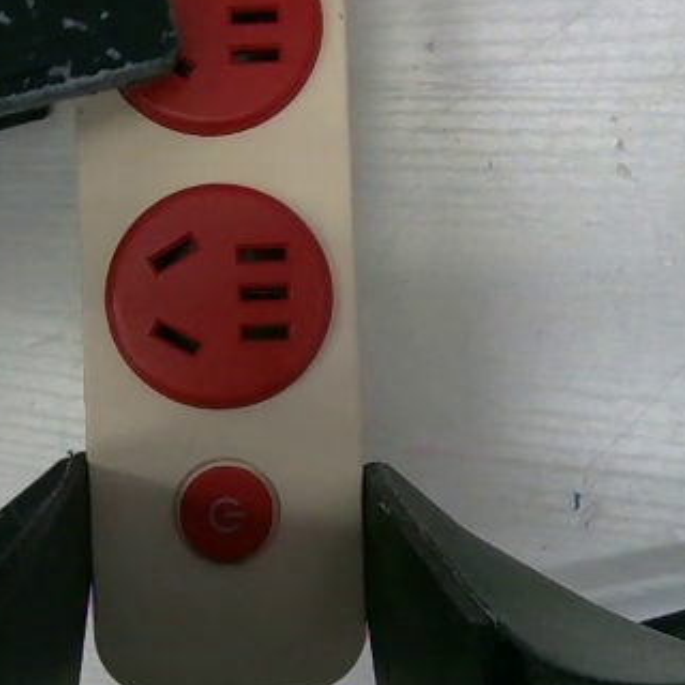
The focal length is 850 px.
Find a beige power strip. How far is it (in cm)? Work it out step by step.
Location: (266, 619)
Edge pixels: (84, 277), (354, 268)
Size in the image = √((354 - 84)² + (277 - 268)²) = 270 px
Actual size ≈ 4.4 cm
Depth = focal length · actual size / size in the image = 850 · 4.4 / 270 = 13.9 cm
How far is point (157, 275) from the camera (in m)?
0.133
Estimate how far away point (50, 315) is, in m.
0.209
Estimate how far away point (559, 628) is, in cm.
7.7
